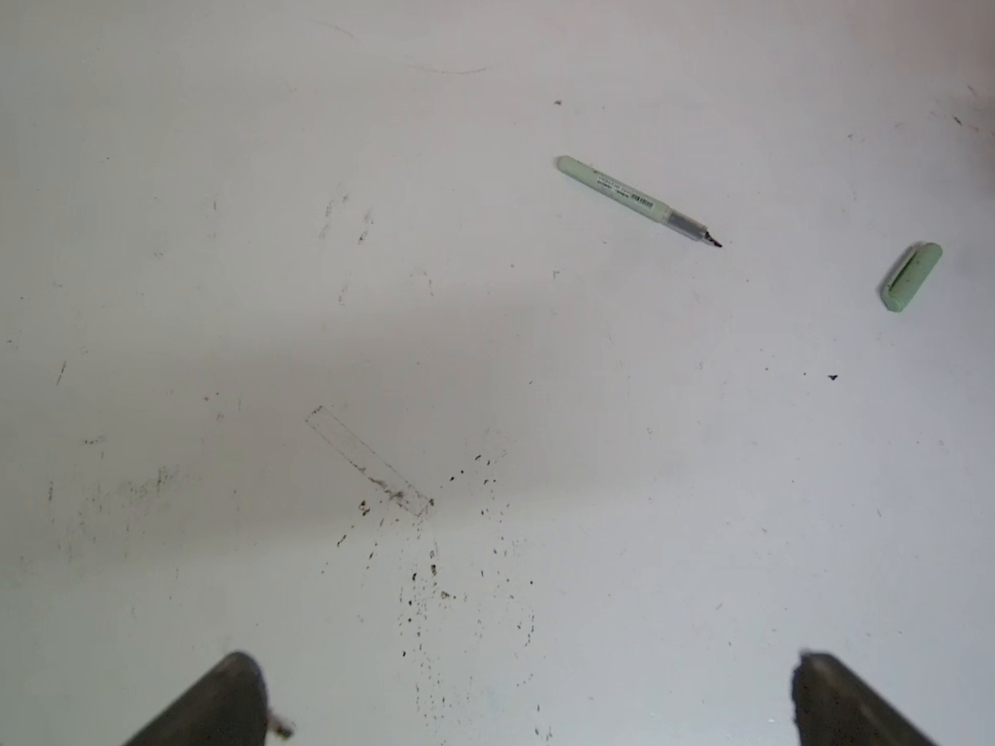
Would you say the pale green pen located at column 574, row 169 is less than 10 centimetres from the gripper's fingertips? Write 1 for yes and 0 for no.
0

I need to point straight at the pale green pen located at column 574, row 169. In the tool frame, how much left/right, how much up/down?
2.9 centimetres to the right; 4.1 centimetres up

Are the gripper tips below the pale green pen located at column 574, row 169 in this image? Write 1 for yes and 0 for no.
1

